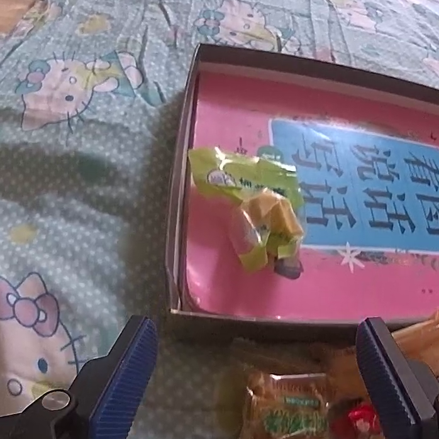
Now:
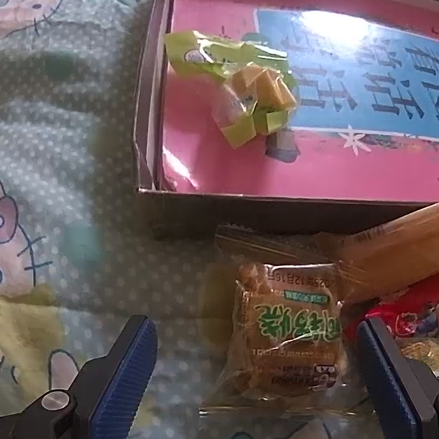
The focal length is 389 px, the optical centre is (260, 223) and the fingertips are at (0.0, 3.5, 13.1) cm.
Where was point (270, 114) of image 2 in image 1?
[280, 245]
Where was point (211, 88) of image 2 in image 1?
[229, 209]
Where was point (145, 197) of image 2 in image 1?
[175, 316]
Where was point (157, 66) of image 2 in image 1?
[182, 181]
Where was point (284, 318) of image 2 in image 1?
[283, 418]
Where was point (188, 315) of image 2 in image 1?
[204, 408]
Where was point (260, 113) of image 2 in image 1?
[272, 241]
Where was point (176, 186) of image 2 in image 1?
[199, 302]
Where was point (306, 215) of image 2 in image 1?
[306, 332]
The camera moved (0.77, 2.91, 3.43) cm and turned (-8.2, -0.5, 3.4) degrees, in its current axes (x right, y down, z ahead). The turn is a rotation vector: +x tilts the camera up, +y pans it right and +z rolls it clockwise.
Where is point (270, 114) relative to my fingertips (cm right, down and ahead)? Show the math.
Same point in image 1: (280, 245)
Lens distortion: small
Corrected for the turn = (280, 245) rotated by (8.2, 0.5, -3.4) degrees = (283, 188)
Disparity in y = 188 - 114 = 74 px
Pixels from centre = 188 - 223 = -35 px
Depth = (focal length * move down - pixels from centre * move ahead) / disparity = (389 * 2.91 - (-35) * 3.43) / 74 = (1131.99 - (-120.05)) / 74 = 1252.04 / 74 = 16.9 cm
Right of the camera = (x - centre x) * depth / focal length = (270 - 260) * 16.9 / 389 = 0.4 cm
Down from the camera = (y - centre y) * depth / focal length = (114 - 223) * 16.9 / 389 = -4.7 cm
From the fingertips = (right, down, depth) - fingertips = (0.4, -4.7, 16.9) - (0.0, 3.5, 13.1) = (0.4, -8.2, 3.8) cm
Between the fingers? no
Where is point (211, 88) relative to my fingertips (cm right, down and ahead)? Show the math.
Same point in image 1: (229, 209)
Lens distortion: too large to triangulate
Depth by eye ≈ 20.1 cm
Right of the camera ≈ -2.6 cm
Down from the camera ≈ -7.3 cm
From the fingertips = (right, down, depth) - fingertips = (-2.6, -7.3, 20.1) - (0.0, 3.5, 13.1) = (-2.6, -10.8, 7.0) cm
Between the fingers? no
